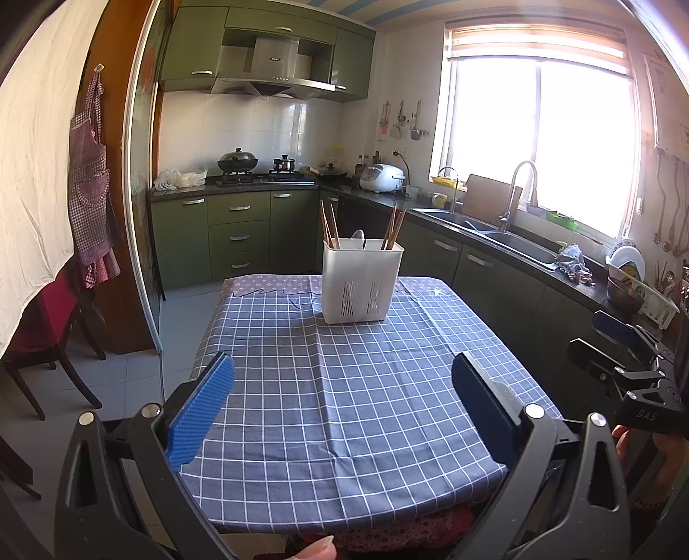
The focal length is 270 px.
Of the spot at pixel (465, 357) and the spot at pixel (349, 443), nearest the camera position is the spot at pixel (465, 357).
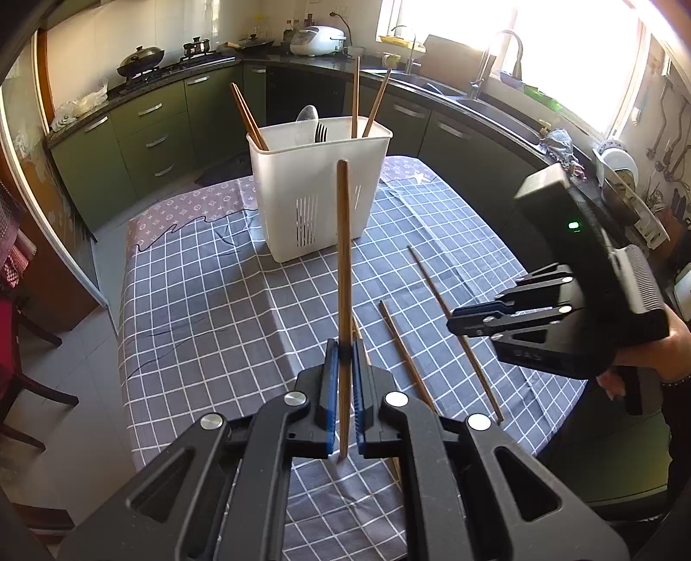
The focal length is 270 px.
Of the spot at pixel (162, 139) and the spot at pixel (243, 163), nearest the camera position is the spot at pixel (162, 139).
